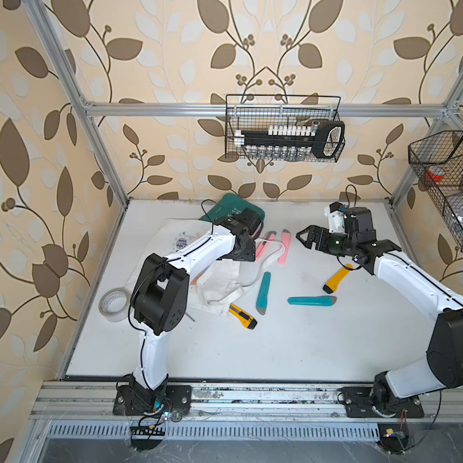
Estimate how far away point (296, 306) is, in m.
0.92
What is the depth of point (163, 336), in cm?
55.2
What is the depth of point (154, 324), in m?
0.54
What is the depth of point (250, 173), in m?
1.15
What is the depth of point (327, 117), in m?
0.94
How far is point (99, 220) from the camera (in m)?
1.08
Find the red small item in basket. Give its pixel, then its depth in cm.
(434, 173), 89.3 cm
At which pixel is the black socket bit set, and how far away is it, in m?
(325, 139), 0.851 m
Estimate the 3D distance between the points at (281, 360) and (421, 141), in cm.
77.4
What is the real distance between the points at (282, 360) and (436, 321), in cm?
47.5
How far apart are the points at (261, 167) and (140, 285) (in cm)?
74.2
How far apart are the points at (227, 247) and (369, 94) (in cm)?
69.8
